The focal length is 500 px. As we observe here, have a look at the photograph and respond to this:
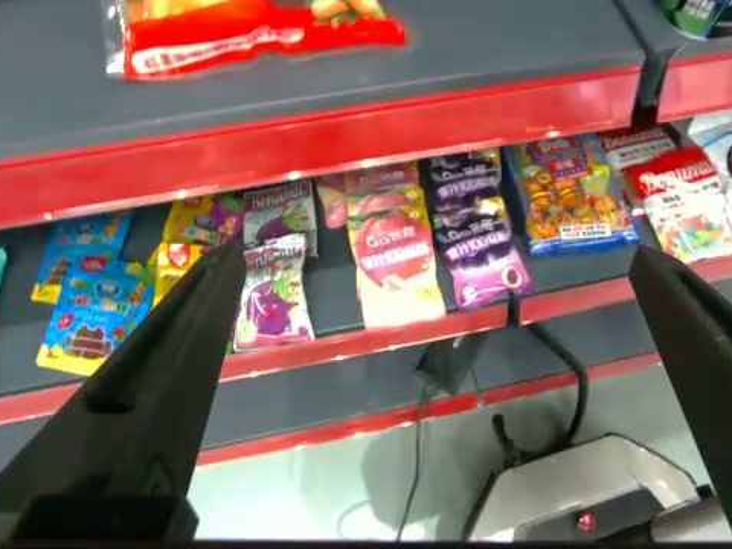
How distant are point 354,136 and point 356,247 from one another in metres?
0.37

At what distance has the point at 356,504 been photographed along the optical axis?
101.8 cm

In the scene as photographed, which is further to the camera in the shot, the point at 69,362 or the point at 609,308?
the point at 609,308

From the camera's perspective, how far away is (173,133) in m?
0.32

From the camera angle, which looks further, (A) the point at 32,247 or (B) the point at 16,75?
(A) the point at 32,247

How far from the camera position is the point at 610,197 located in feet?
2.33

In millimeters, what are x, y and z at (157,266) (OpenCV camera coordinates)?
(-289, -11, 715)

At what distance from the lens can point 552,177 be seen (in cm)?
71.9

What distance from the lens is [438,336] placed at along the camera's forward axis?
699 millimetres

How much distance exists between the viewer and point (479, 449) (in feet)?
3.39

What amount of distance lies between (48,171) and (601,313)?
41.56 inches

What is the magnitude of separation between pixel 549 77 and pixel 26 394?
2.361 feet

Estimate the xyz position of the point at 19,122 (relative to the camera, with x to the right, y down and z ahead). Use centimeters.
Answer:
(-21.8, -9.6, 33.0)

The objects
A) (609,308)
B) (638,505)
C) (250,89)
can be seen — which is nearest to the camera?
(250,89)

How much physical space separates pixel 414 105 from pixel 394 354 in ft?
2.56

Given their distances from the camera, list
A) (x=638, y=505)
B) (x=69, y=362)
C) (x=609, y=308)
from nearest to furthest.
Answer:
(x=69, y=362) → (x=638, y=505) → (x=609, y=308)

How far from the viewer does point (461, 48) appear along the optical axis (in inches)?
12.77

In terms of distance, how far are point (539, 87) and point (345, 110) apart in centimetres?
12.7

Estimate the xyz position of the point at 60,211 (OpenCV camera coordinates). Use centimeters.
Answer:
(-20.7, -4.3, 35.3)

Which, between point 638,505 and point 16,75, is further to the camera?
point 638,505

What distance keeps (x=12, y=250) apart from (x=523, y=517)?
918mm

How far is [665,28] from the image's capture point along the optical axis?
0.32 meters

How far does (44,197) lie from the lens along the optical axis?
34.4 centimetres
